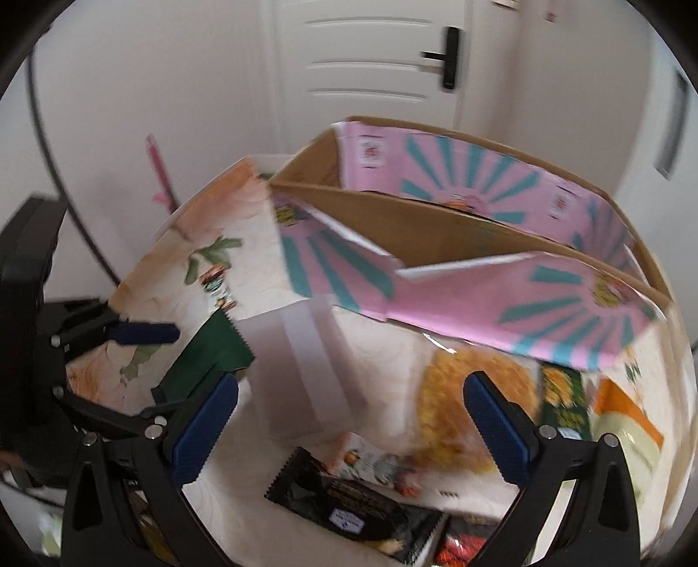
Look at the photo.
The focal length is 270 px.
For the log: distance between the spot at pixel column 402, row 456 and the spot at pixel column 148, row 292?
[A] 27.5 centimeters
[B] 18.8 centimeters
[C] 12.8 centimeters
[A] 27.5 centimeters
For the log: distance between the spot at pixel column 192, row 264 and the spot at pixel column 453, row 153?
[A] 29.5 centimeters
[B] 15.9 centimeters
[A] 29.5 centimeters
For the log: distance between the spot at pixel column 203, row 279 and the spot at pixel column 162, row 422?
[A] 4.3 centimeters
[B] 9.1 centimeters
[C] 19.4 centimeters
[C] 19.4 centimeters
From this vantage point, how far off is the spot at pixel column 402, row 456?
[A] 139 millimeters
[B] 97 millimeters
[A] 139 millimeters
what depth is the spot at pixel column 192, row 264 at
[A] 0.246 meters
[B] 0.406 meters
[A] 0.246 meters
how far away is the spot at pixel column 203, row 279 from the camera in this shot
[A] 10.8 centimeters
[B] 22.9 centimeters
[B] 22.9 centimeters
